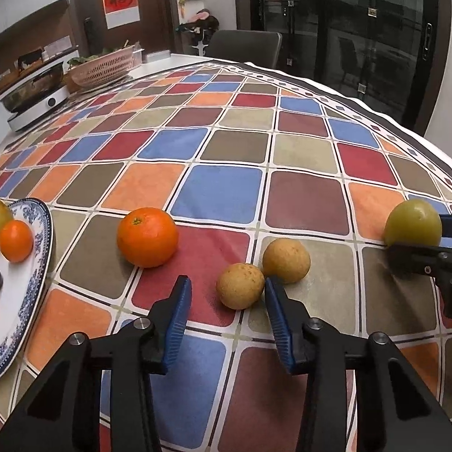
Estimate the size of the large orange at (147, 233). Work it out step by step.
Actual span ≈ 3.8 cm
Opposite edges: (147, 207), (147, 268)
Apparent span = 268 - 207 = 61 px
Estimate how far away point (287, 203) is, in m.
0.176
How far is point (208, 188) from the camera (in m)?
0.191
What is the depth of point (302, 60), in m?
1.231
